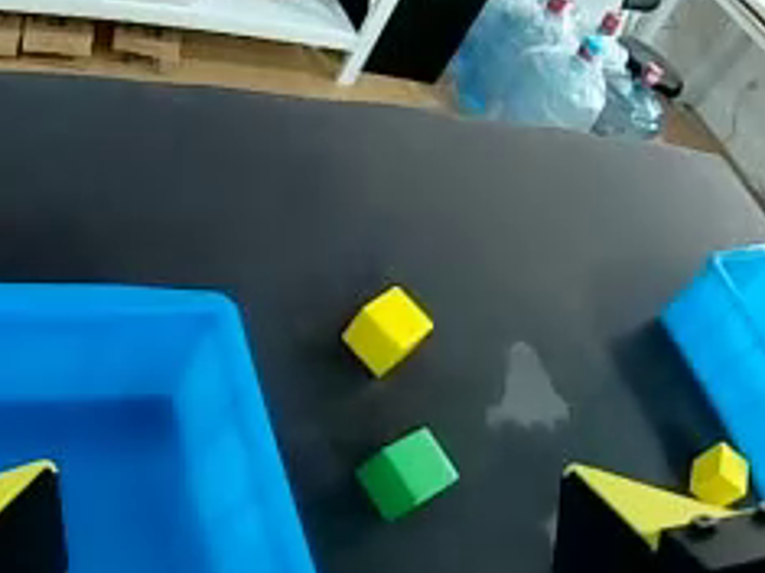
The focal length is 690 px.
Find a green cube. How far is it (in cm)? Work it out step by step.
Position in the image: (411, 470)
Edges: (369, 497), (441, 452)
Span in pixels = √((441 - 369)² + (497 - 452)²) = 85 px
Physical span ≈ 3.9 cm
Depth = focal length · physical span / span in pixels = 690 · 3.9 / 85 = 31.7 cm
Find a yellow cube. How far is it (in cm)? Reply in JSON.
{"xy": [389, 327], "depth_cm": 34.8}
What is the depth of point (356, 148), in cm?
48.2
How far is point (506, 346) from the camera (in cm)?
41.0
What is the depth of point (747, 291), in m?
0.561
